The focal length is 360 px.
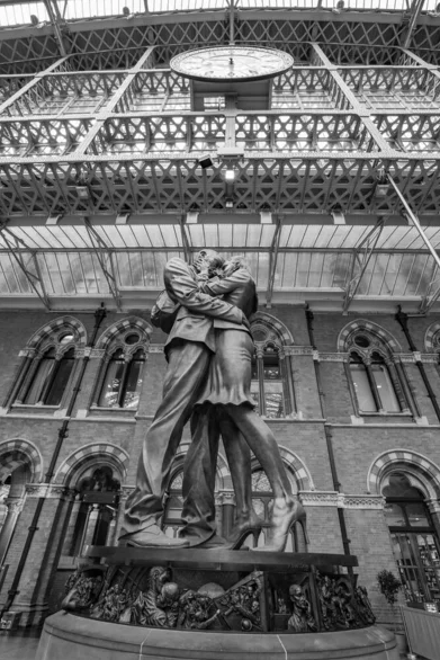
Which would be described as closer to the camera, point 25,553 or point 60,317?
point 25,553

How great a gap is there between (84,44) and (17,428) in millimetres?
22165

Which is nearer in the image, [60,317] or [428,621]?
[428,621]

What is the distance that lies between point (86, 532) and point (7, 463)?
3.26 m

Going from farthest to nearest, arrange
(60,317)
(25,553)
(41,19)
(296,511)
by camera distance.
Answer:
(41,19) > (60,317) > (25,553) > (296,511)

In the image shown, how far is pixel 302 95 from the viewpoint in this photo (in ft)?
68.3

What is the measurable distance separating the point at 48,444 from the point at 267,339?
776 cm

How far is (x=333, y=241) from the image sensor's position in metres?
13.1

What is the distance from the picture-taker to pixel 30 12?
1967 centimetres

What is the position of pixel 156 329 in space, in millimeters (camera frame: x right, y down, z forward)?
(-2282, -21, 13028)

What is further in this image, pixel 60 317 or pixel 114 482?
pixel 60 317

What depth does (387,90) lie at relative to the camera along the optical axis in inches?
801

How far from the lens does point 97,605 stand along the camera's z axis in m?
2.27

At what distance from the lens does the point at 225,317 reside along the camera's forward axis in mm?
3357

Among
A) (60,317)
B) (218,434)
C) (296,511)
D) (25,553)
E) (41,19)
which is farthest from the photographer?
(41,19)

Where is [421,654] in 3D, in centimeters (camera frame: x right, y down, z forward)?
(328, 528, 589)

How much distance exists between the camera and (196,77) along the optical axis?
1624 centimetres

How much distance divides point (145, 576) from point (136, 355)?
1132 centimetres

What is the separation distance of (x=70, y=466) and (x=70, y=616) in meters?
9.15

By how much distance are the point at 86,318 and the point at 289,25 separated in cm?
1993

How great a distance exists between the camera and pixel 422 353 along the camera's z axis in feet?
40.8

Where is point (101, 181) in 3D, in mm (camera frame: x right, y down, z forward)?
(-3479, -4359, 10561)

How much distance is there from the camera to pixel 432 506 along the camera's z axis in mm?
10063
